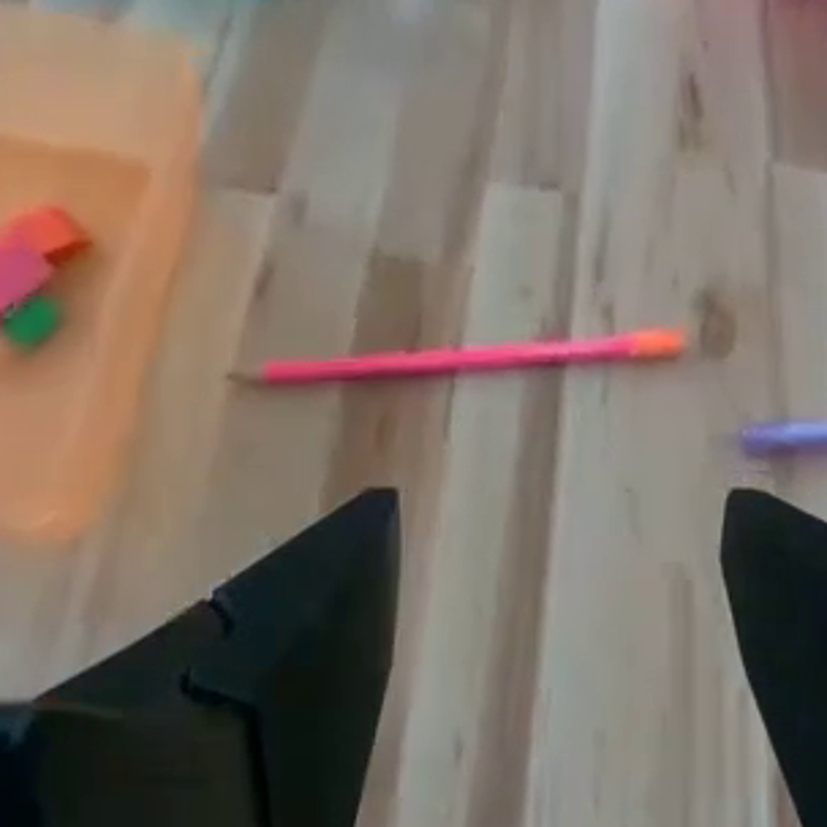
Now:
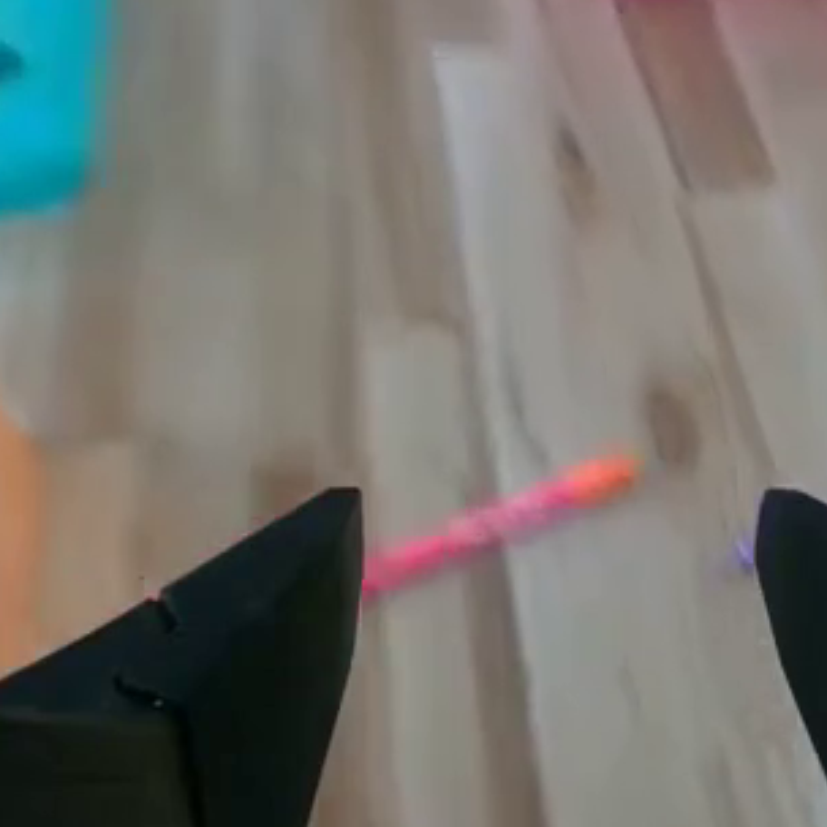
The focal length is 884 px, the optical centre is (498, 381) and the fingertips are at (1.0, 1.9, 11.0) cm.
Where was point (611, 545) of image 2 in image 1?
[648, 402]
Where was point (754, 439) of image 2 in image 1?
[776, 356]
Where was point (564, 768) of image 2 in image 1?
[568, 551]
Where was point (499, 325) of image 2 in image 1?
[600, 208]
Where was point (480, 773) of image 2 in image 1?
[502, 537]
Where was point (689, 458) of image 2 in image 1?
[724, 353]
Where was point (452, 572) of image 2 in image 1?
[516, 385]
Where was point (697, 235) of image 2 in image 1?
[774, 192]
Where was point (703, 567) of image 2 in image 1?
[715, 441]
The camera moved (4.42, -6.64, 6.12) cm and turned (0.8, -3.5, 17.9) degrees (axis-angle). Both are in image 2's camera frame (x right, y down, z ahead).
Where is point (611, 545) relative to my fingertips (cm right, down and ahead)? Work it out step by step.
Match in image 1: (648, 402)
Lens distortion: small
Corrected for the turn = (648, 402) rotated by (-0.8, 3.5, -17.9) degrees = (704, 358)
Shift in y = 358 − 545 = -187 px
Pixels from centre = 358 − 381 = -23 px
Depth = (focal length × move down − pixels from centre × move ahead) ÷ shift = (884 × (-6.64) − (-23) × 6.12) ÷ (-187) = (-5869.76 − (-140.76)) ÷ (-187) = -5729 ÷ (-187) = 30.6 cm
Right of the camera = (x − centre x) × depth ÷ focal length = (611 − 498) × 30.6 ÷ 884 = 3.9 cm
Down from the camera = (y − centre y) × depth ÷ focal length = (545 − 381) × 30.6 ÷ 884 = 5.7 cm
From the fingertips = (right, down, depth) − fingertips = (3.9, 5.7, 30.6) − (1.0, 1.9, 11.0) = (2.9, 3.8, 19.6) cm
Would closing now pinch that exact spot? no
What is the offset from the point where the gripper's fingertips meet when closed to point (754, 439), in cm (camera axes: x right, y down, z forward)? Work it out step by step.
Match in image 1: (776, 356)
Lens distortion: small
Corrected for the turn = (776, 356) rotated by (-0.8, 3.5, -17.9) degrees = (816, 273)
Shift in y = 273 − 439 = -166 px
Pixels from centre = 273 − 381 = -108 px
Depth = (focal length × move down − pixels from centre × move ahead) ÷ shift = (884 × (-6.64) − (-108) × 6.12) ÷ (-166) = (-5869.76 − (-660.96)) ÷ (-166) = -5208.8 ÷ (-166) = 31.4 cm
Right of the camera = (x − centre x) × depth ÷ focal length = (754 − 498) × 31.4 ÷ 884 = 9.1 cm
Down from the camera = (y − centre y) × depth ÷ focal length = (439 − 381) × 31.4 ÷ 884 = 2.1 cm
From the fingertips = (right, down, depth) − fingertips = (9.1, 2.1, 31.4) − (1.0, 1.9, 11.0) = (8.1, 0.2, 20.4) cm
Would closing now pinch that exact spot? no
